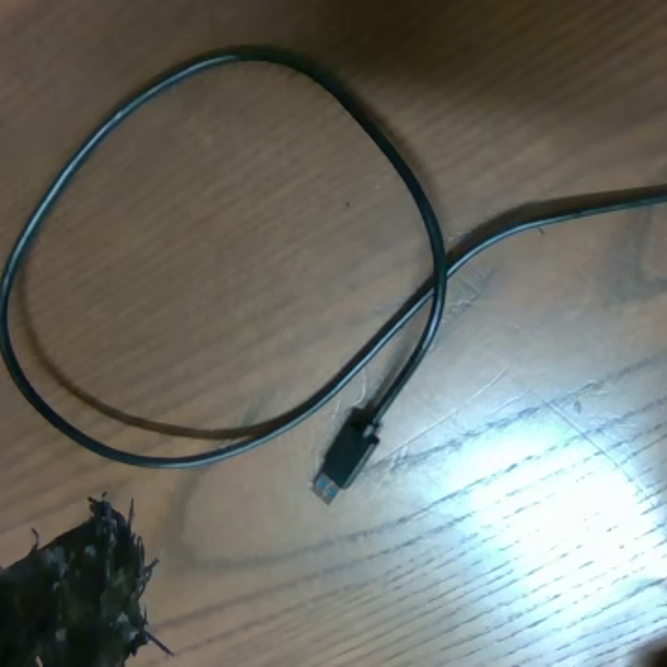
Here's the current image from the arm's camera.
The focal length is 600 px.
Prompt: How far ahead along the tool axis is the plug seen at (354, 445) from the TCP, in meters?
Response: 0.140 meters.

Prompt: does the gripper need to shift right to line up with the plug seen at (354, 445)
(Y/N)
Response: N.

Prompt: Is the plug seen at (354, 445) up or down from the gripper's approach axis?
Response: Down.

